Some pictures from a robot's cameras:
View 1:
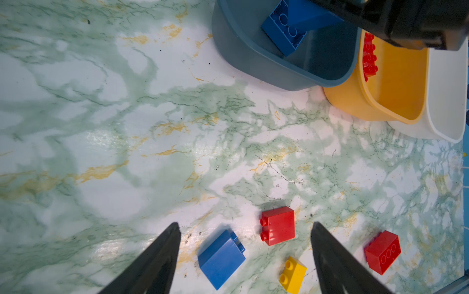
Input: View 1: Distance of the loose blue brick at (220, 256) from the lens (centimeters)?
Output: 16.8 centimetres
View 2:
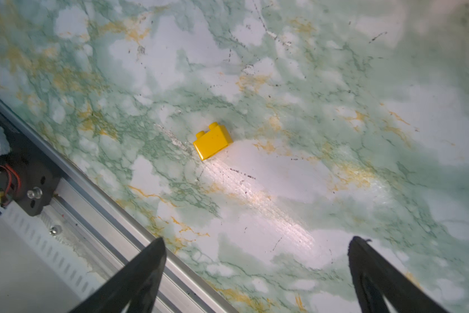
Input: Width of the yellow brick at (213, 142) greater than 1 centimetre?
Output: Yep
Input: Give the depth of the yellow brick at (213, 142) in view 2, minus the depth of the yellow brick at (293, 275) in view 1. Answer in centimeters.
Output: -2.8 centimetres
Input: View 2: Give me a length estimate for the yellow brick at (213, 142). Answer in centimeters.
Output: 3.5 centimetres
